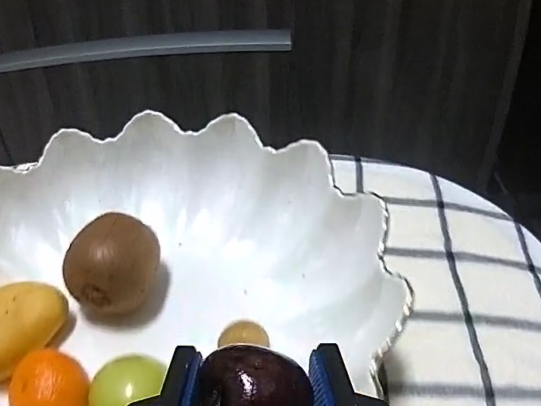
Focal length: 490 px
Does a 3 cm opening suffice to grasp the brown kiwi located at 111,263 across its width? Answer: nope
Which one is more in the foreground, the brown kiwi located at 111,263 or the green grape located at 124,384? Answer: I'd say the green grape.
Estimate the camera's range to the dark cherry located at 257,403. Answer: I'd say 10.4 cm.
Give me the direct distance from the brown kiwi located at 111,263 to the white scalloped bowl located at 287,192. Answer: About 11.8 cm, straight-line.
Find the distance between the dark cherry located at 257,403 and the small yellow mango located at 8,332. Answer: Roughly 19.5 cm in a straight line.
